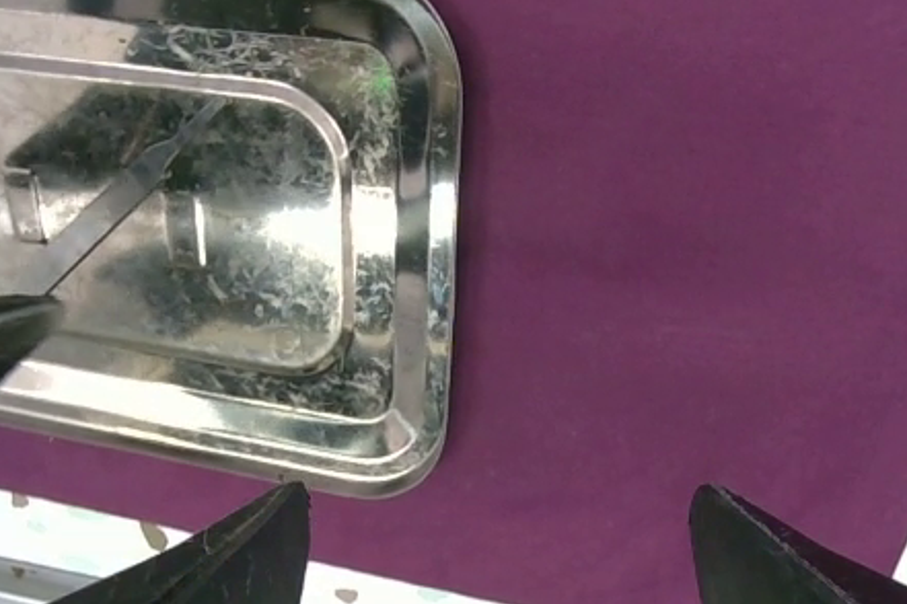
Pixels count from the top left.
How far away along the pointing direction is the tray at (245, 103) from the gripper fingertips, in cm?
13.6 cm

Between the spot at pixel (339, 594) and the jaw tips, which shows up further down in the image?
the spot at pixel (339, 594)

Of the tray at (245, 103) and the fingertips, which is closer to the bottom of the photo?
the fingertips

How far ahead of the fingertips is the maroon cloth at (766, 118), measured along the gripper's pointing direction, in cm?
10.4 cm

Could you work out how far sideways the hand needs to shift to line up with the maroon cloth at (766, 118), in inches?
right: 2.6 in

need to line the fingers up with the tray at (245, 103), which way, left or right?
left

